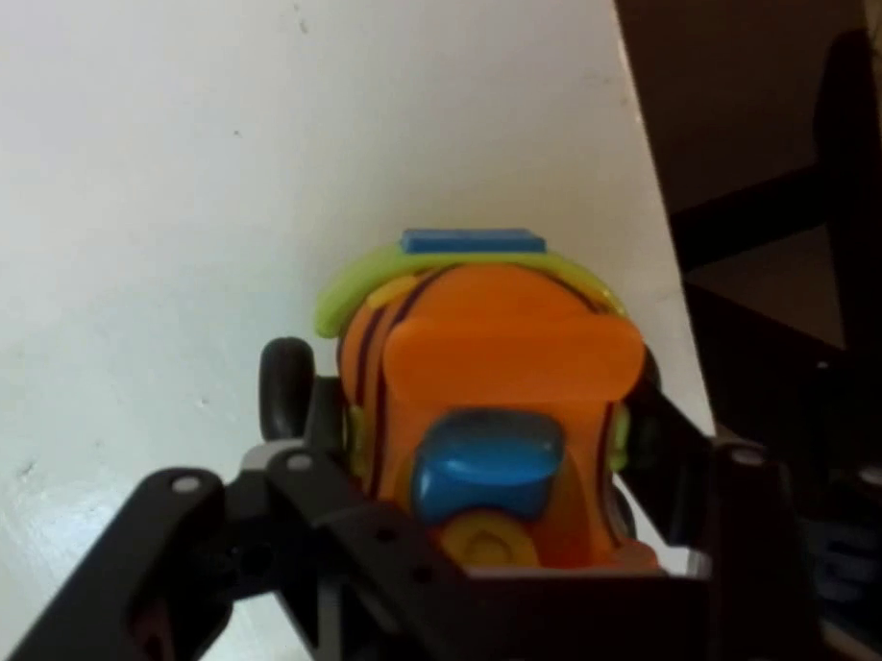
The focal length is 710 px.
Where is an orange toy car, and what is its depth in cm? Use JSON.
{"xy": [490, 354], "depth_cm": 13.3}
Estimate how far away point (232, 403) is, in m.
0.211
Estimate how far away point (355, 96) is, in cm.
19.0
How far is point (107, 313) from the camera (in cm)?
20.2
